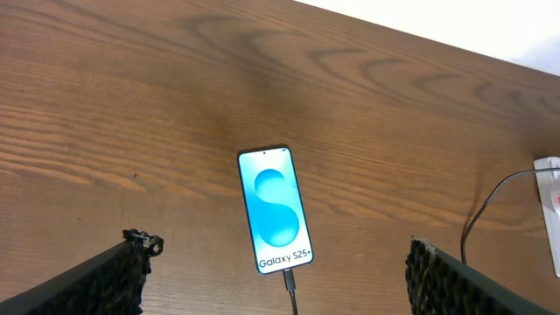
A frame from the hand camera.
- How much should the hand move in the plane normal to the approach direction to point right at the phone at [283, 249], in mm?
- Right by 1 mm / down by 193 mm.
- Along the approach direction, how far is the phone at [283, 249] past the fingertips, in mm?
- About 204 mm.
